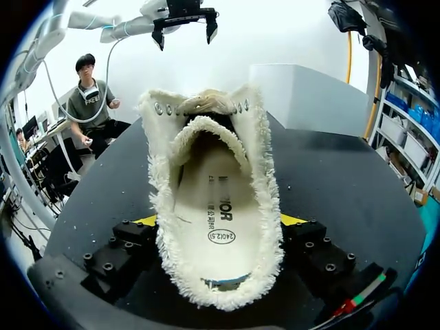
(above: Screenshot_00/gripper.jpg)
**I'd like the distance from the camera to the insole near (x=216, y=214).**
about 0.096 m

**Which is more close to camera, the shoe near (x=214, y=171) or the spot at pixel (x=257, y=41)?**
the shoe near (x=214, y=171)

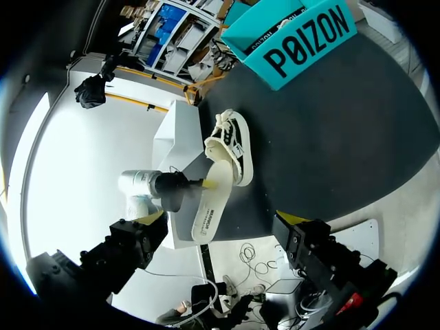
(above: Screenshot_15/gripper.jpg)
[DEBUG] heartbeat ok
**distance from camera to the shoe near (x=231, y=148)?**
about 0.393 m

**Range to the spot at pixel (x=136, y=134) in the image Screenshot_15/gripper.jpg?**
about 1.680 m

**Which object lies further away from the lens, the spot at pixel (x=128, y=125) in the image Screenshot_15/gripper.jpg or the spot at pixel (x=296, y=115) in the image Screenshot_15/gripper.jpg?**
the spot at pixel (x=128, y=125) in the image Screenshot_15/gripper.jpg

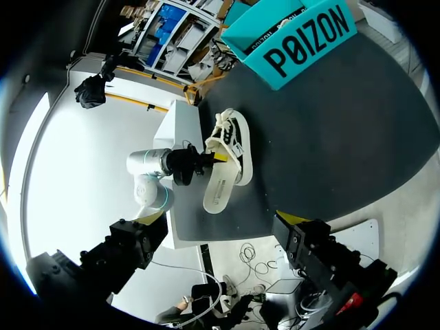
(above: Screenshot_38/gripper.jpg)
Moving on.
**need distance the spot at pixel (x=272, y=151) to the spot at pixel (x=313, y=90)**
about 0.207 m

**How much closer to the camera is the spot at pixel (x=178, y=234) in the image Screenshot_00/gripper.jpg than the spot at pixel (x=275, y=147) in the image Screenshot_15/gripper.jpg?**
0.294 m

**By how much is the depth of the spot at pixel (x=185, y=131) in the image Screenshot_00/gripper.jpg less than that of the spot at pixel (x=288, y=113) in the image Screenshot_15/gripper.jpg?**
0.251 m

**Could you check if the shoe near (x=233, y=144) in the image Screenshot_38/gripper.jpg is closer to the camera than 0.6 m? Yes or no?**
yes

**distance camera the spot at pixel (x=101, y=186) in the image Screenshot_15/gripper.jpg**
about 1.175 m

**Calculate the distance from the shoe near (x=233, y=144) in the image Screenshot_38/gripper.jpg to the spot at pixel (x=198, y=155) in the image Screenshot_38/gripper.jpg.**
about 0.112 m

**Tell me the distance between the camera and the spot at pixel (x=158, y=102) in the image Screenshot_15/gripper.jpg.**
about 2.140 m

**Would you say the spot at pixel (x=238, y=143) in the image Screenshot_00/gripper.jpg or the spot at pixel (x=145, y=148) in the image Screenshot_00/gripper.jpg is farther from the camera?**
the spot at pixel (x=145, y=148) in the image Screenshot_00/gripper.jpg

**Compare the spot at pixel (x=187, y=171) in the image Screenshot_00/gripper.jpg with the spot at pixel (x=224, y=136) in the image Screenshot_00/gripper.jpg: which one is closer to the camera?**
the spot at pixel (x=224, y=136) in the image Screenshot_00/gripper.jpg

